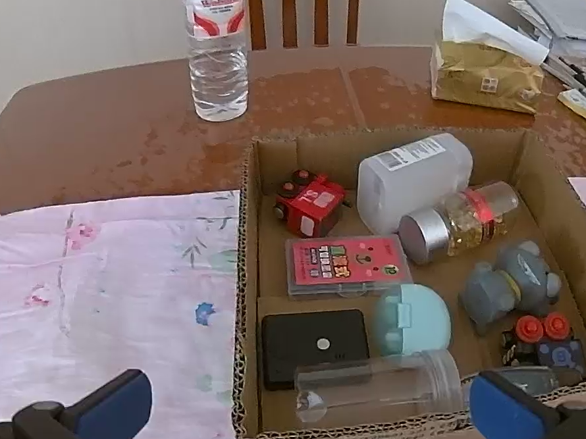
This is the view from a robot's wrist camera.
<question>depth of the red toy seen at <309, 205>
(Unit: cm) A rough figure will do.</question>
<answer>37 cm</answer>
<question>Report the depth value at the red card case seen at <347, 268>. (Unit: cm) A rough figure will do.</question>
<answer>35 cm</answer>
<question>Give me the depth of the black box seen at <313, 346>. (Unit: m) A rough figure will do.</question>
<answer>0.31 m</answer>
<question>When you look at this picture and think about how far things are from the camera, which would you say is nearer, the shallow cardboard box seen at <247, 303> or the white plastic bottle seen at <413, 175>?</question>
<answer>The shallow cardboard box</answer>
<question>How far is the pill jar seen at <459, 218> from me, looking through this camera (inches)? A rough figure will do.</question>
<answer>14 in</answer>
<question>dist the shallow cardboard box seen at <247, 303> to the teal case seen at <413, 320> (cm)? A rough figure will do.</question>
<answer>10 cm</answer>
